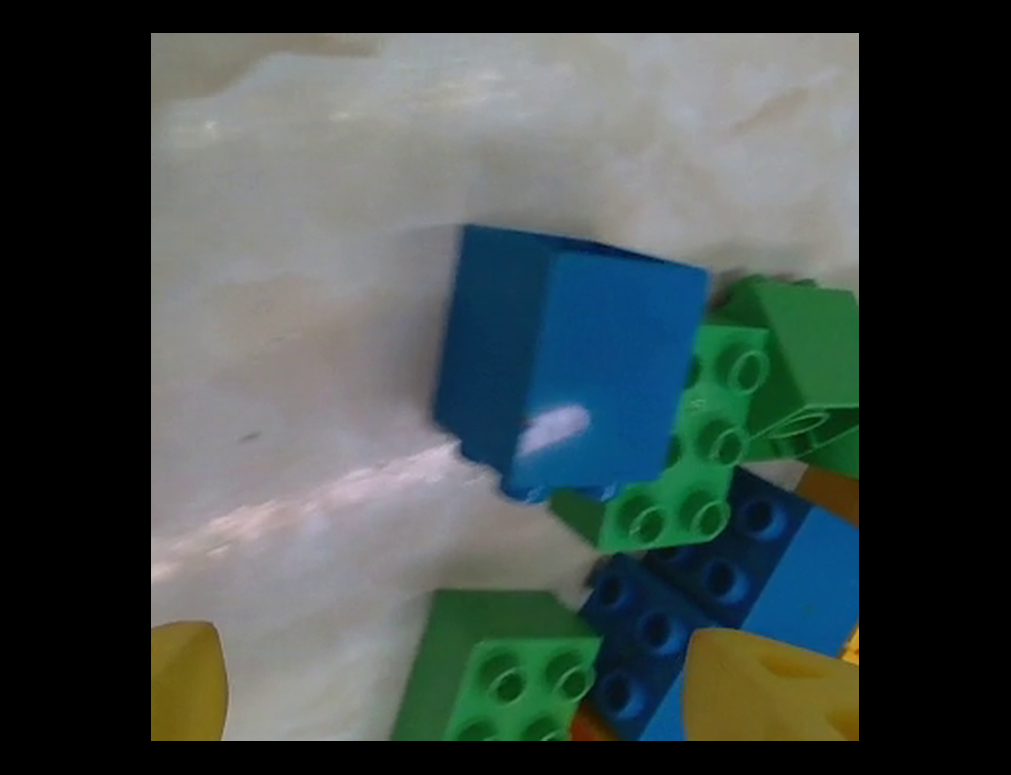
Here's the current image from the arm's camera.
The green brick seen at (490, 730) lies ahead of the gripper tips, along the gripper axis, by 3.8 centimetres.
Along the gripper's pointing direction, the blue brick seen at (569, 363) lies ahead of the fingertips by 4.0 centimetres.
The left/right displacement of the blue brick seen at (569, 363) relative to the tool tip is 1.8 centimetres to the right.
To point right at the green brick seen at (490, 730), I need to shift 0.8 centimetres to the right and 5.8 centimetres down.
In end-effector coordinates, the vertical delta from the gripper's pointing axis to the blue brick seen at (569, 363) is 2.2 centimetres up.
